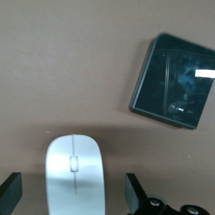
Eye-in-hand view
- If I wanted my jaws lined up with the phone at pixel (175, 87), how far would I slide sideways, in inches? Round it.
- Probably 4 in to the right.
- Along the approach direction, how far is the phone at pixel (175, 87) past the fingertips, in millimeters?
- Something like 13 mm.
